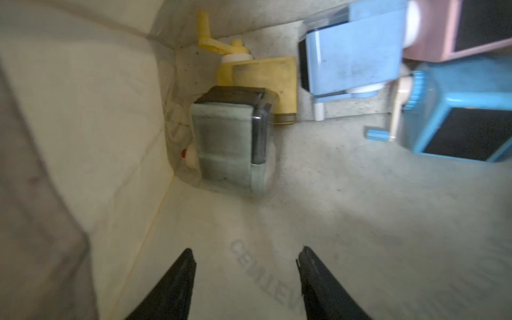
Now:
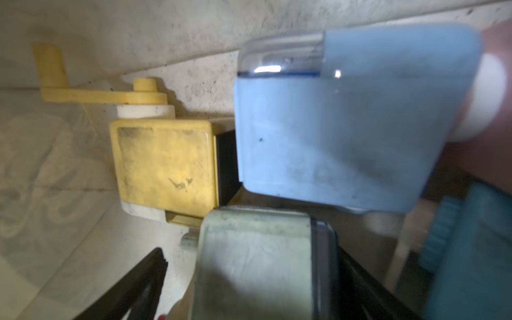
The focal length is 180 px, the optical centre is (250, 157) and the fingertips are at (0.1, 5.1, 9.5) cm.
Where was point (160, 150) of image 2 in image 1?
[263, 76]
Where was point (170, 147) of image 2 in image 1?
[269, 73]
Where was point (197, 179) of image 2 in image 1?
[286, 90]
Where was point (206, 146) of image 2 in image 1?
[293, 69]
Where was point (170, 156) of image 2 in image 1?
[269, 78]
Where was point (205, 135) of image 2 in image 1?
[293, 62]
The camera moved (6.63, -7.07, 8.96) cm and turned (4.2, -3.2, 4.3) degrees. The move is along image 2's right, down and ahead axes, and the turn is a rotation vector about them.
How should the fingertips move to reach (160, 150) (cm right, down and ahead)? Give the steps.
Match in image 1: (263, 76)
Lens distortion: small
Corrected for the turn = (263, 76) rotated by (-4.2, 3.2, -4.3) degrees = (267, 90)
Parallax in x = 267 - 160 = 107 px
Pixels from centre = 267 - 250 = 17 px
Depth = (focal length * move right - pixels from centre * move ahead) / parallax = (180 * 6.63 - 17 * 8.96) / 107 = (1193.4 - 152.32) / 107 = 1041.08 / 107 = 9.7 cm
Right of the camera = (x - centre x) * depth / focal length = (160 - 250) * 9.7 / 180 = -4.8 cm
Down from the camera = (y - centre y) * depth / focal length = (150 - 157) * 9.7 / 180 = -0.4 cm
From the fingertips = (right, down, depth) - fingertips = (-4.8, -0.4, 9.7) - (0.1, 5.1, 9.5) = (-4.9, -5.5, 0.2) cm
Between the fingers? no
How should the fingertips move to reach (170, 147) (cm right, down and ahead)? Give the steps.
Match in image 1: (269, 73)
Lens distortion: small
Corrected for the turn = (269, 73) rotated by (-4.2, 3.2, -4.3) degrees = (273, 87)
Parallax in x = 273 - 170 = 103 px
Pixels from centre = 273 - 250 = 23 px
Depth = (focal length * move right - pixels from centre * move ahead) / parallax = (180 * 6.63 - 23 * 8.96) / 103 = (1193.4 - 206.08) / 103 = 987.32 / 103 = 9.6 cm
Right of the camera = (x - centre x) * depth / focal length = (170 - 250) * 9.6 / 180 = -4.3 cm
Down from the camera = (y - centre y) * depth / focal length = (147 - 157) * 9.6 / 180 = -0.5 cm
From the fingertips = (right, down, depth) - fingertips = (-4.3, -0.5, 9.6) - (0.1, 5.1, 9.5) = (-4.4, -5.6, 0.1) cm
Between the fingers? no
